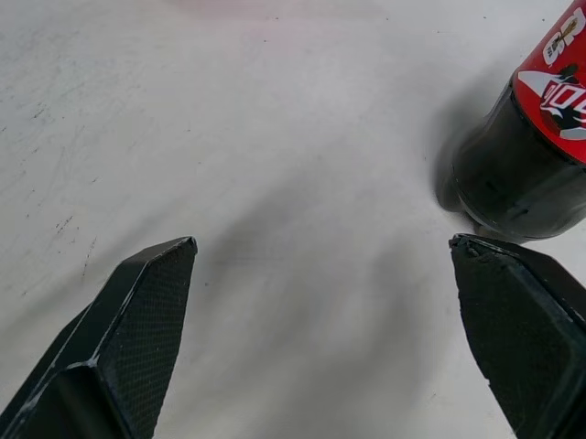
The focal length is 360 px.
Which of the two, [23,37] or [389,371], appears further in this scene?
[23,37]

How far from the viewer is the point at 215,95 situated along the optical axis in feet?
0.571

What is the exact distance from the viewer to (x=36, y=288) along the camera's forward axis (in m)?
0.126

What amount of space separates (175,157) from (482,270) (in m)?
0.125

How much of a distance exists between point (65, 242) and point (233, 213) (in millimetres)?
64

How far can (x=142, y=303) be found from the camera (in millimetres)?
68

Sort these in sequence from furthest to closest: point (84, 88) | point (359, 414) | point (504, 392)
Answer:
point (84, 88) > point (359, 414) > point (504, 392)

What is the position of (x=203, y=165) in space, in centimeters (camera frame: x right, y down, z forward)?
(-3.6, -2.3, 15.5)

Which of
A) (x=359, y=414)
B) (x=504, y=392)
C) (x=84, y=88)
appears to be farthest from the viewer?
(x=84, y=88)

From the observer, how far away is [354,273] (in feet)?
0.441

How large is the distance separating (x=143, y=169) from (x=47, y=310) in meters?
0.064

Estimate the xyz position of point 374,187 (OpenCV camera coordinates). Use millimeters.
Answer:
(37, -14, 154)

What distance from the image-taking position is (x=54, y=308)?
123 mm

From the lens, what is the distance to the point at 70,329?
0.062 metres

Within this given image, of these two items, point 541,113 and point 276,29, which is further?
point 276,29

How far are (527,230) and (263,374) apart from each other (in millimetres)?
111

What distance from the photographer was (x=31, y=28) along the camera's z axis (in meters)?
0.188

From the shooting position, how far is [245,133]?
0.164m

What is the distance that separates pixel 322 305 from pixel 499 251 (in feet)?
0.212

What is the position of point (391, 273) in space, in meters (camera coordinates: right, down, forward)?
(0.039, 0.020, 0.135)

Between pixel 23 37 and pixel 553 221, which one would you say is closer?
pixel 553 221

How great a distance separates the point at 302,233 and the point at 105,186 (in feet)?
0.273

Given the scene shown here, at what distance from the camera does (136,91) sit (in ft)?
0.569
